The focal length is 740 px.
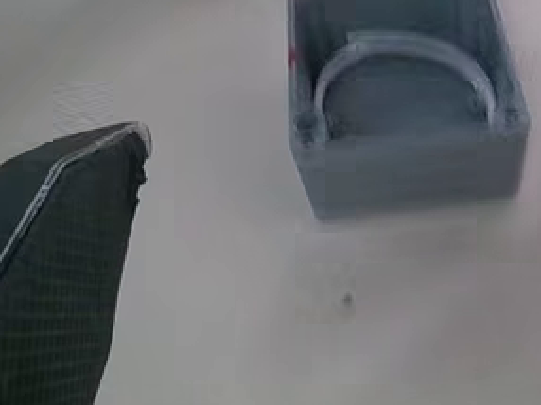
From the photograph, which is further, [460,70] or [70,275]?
[460,70]

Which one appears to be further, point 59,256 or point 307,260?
point 307,260

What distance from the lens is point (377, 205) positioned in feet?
0.818

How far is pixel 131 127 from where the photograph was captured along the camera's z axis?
0.106 meters

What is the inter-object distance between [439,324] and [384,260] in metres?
0.028

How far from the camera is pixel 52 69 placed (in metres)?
0.328

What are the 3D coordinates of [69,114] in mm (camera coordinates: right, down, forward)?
(-82, -37, 312)

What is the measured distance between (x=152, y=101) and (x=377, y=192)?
111 millimetres

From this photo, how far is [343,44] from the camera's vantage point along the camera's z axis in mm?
272

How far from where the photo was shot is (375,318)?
237 millimetres

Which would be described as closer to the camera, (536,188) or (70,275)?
(70,275)

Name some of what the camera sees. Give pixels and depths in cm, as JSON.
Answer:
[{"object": "box", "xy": [403, 84], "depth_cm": 27.0}]

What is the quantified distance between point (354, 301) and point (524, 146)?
0.239 feet

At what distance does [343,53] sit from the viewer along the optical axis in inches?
10.65

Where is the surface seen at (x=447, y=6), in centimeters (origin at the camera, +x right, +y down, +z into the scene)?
(6.4, -7.1, 26.0)

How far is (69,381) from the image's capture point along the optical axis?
8.1 cm

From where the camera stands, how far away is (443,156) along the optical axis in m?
0.227

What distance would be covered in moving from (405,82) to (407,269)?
0.236 feet
